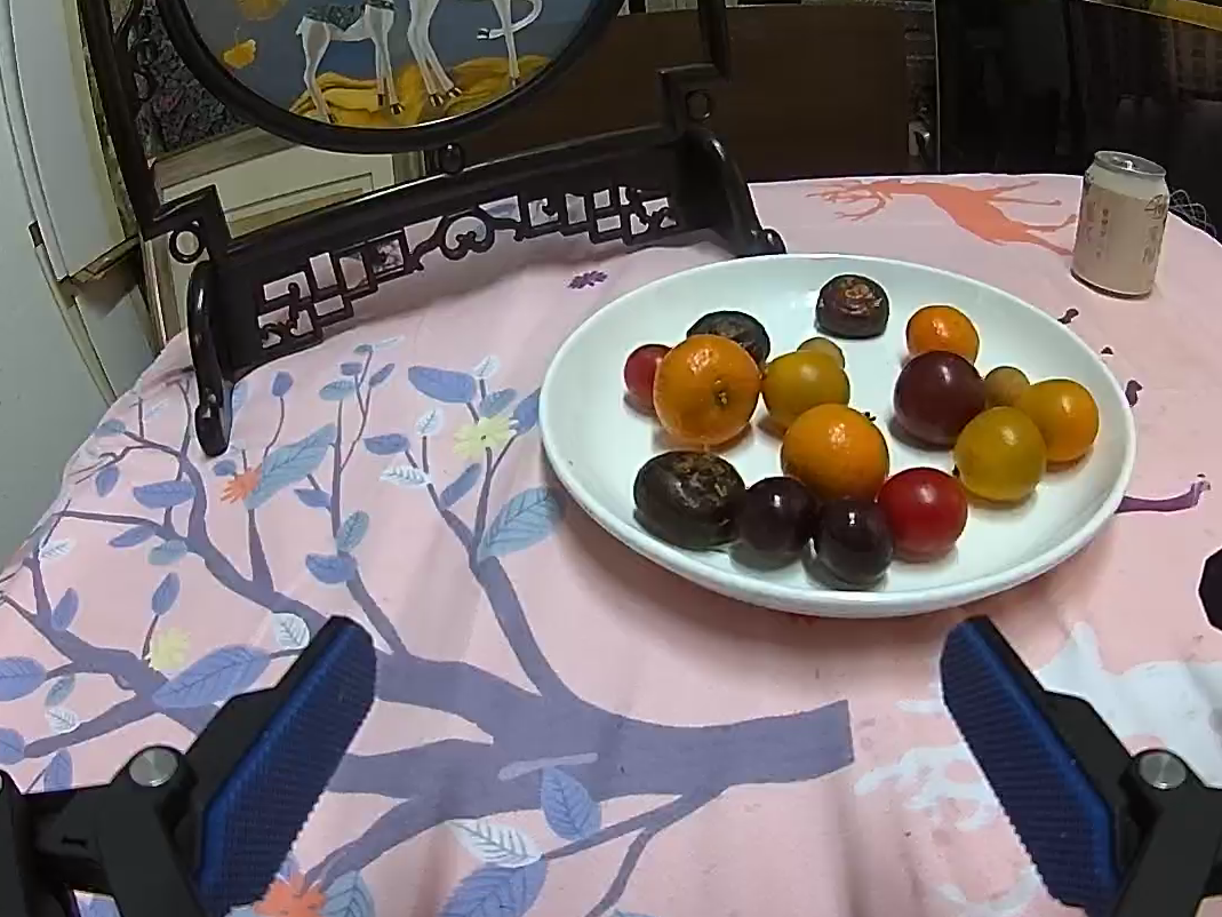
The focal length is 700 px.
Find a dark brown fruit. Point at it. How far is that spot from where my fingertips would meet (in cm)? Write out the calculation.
Where the fingertips would meet: pixel (653, 602), depth ≈ 13.1 cm
Dark brown fruit: pixel (689, 496), depth ≈ 24.1 cm
Forward = object depth - fingertip depth = 24.1 - 13.1 = 11.0 cm
Right of the fingertips ≈ 1.2 cm
Down from the fingertips ≈ -0.8 cm
Total distance = √(forward² + right² + down²) = √(11.0² + 1.2² + (-0.8)²) = 11.1 cm
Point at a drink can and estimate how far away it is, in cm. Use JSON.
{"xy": [1121, 223], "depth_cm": 37.5}
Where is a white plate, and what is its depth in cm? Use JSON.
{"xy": [594, 440], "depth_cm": 29.4}
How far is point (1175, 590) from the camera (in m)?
0.211
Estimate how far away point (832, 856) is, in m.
0.159
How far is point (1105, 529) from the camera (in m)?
0.243
